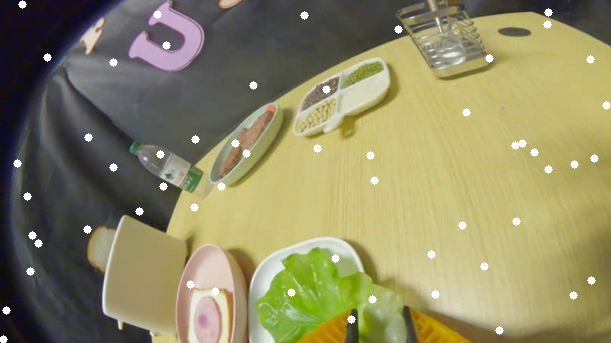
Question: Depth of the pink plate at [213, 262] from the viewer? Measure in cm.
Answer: 33.3 centimetres

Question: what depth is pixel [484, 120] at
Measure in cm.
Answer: 18.5 centimetres

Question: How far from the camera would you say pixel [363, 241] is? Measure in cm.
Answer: 18.7 centimetres

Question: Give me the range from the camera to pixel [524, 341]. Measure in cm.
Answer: 6.0 centimetres

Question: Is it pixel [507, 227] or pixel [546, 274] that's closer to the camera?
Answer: pixel [546, 274]

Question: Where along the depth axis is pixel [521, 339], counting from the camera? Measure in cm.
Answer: 6.2 centimetres

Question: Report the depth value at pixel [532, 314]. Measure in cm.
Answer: 6.7 centimetres

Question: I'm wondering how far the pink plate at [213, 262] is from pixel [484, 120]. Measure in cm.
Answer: 39.6 centimetres

